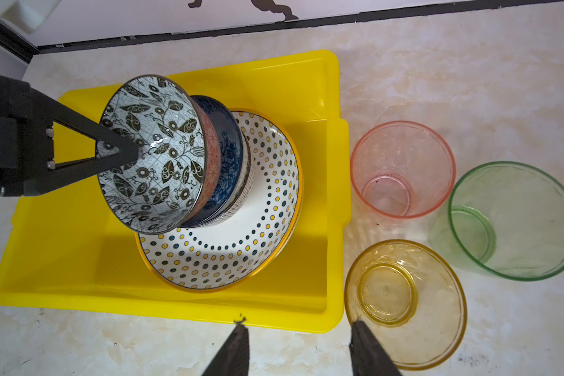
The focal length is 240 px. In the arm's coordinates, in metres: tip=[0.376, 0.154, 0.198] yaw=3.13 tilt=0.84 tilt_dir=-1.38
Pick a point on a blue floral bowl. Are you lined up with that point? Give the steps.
Blue floral bowl: at (232, 144)
Where the gripper would land if lowered vertically: (322, 314)
Error right in the picture ≈ -0.074 m
Error up in the picture ≈ 0.134 m
Picture right, in the arm's axes = (cos(yaw), sin(yaw)) = (cos(3.13), sin(3.13)) = (-1.000, 0.012)
Picture up, in the arm's axes = (-sin(yaw), cos(yaw)) = (-0.012, -1.000)
Move = error right · picture right + error up · picture up = -0.074 · (-1.000, 0.012) + 0.134 · (-0.012, -1.000) = (0.072, -0.135) m
Goal = tip + move = (0.376, 0.154) + (0.072, -0.135) = (0.448, 0.019) m
Length of the move = √(0.072² + (-0.135)²) = 0.153 m
Lined up (within 0.02 m)? 0.153 ≥ 0.02, so no
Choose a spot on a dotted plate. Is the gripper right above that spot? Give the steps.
Dotted plate: at (204, 258)
Where the gripper would land if lowered vertically: (322, 314)
Error right in the picture ≈ -0.141 m
Error up in the picture ≈ 0.050 m
Picture right, in the arm's axes = (cos(yaw), sin(yaw)) = (cos(3.13), sin(3.13)) = (-1.000, 0.012)
Picture up, in the arm's axes = (-sin(yaw), cos(yaw)) = (-0.012, -1.000)
Move = error right · picture right + error up · picture up = -0.141 · (-1.000, 0.012) + 0.050 · (-0.012, -1.000) = (0.140, -0.052) m
Goal = tip + move = (0.376, 0.154) + (0.140, -0.052) = (0.516, 0.102) m
Length of the move = √(0.140² + (-0.052)²) = 0.149 m
Lined up (within 0.02 m)? 0.149 ≥ 0.02, so no
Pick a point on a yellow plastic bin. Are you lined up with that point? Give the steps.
Yellow plastic bin: at (73, 264)
Where the gripper would land if lowered vertically: (322, 314)
Error right in the picture ≈ -0.333 m
Error up in the picture ≈ 0.049 m
Picture right, in the arm's axes = (cos(yaw), sin(yaw)) = (cos(3.13), sin(3.13)) = (-1.000, 0.012)
Picture up, in the arm's axes = (-sin(yaw), cos(yaw)) = (-0.012, -1.000)
Move = error right · picture right + error up · picture up = -0.333 · (-1.000, 0.012) + 0.049 · (-0.012, -1.000) = (0.332, -0.053) m
Goal = tip + move = (0.376, 0.154) + (0.332, -0.053) = (0.708, 0.101) m
Length of the move = √(0.332² + (-0.053)²) = 0.336 m
Lined up (within 0.02 m)? 0.336 ≥ 0.02, so no
